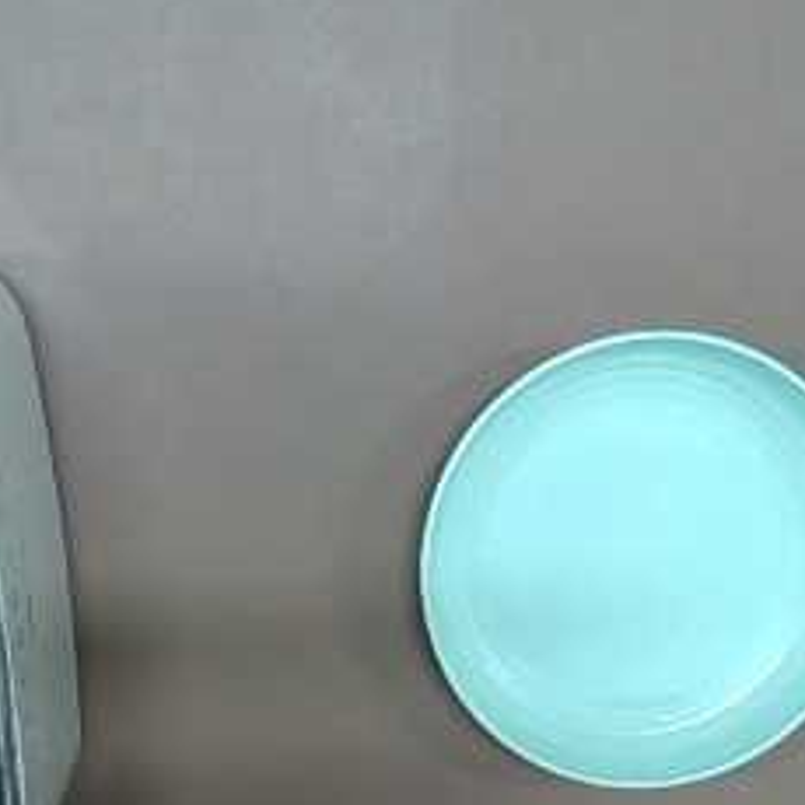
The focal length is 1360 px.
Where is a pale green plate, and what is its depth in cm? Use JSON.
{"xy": [645, 582], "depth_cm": 59.4}
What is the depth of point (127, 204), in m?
0.56
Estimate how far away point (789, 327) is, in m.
0.58
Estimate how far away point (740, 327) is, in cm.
58.2
